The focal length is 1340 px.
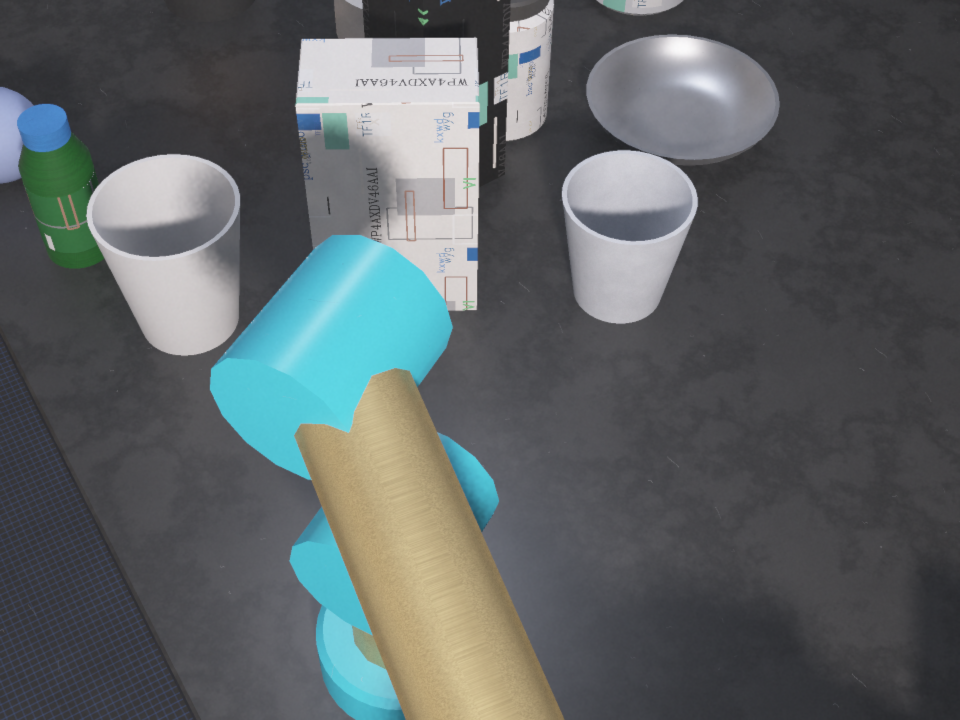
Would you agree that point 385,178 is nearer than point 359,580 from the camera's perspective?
No

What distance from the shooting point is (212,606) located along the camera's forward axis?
0.743 m

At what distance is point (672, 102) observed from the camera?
1.012 m

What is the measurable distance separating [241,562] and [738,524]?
0.286 meters

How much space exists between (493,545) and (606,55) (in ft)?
1.370

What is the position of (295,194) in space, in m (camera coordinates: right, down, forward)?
(-0.130, -0.117, 0.950)

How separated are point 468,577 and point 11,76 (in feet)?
2.340

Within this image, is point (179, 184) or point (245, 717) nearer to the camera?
point (245, 717)

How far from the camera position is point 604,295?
2.799ft

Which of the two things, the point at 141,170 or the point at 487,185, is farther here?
the point at 487,185

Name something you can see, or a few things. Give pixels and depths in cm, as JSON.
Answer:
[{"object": "bottle", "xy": [58, 185], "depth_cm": 84.5}, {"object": "cup", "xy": [168, 224], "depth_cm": 85.6}]

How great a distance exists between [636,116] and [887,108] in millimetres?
192

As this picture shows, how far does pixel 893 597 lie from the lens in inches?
29.56

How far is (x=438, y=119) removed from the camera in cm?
75.6

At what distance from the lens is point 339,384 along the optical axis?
505mm

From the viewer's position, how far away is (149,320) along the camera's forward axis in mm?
828

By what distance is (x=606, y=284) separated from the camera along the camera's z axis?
0.842 meters

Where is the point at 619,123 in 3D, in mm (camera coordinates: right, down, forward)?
(103, -174, 991)
